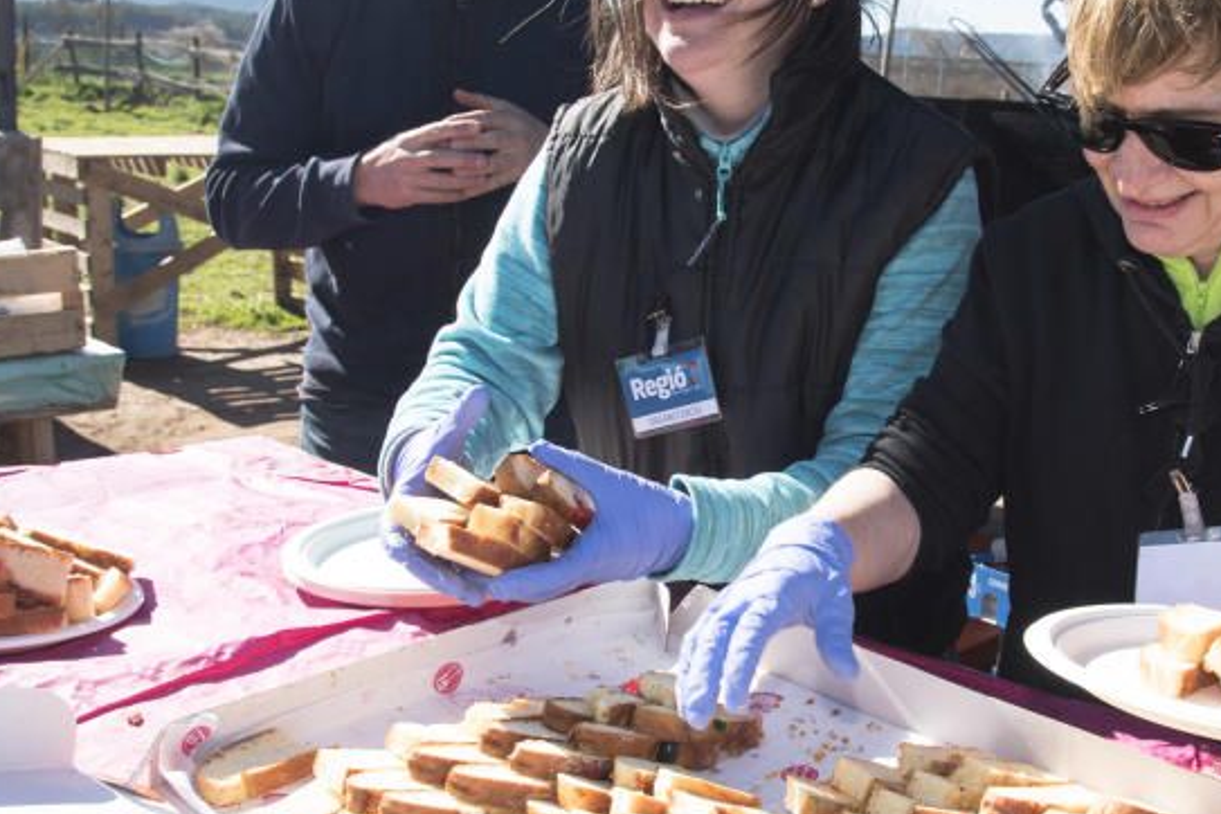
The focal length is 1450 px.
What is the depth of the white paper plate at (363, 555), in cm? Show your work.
Opposite edges: (281, 552), (462, 605)
Physical size ≈ 27.1 cm
Size in pixels = √((462 - 281)² + (605 - 552)²) = 189 px
Distance = focal length × physical size / size in pixels = 1450 × 27.1 / 189 = 207.9 cm
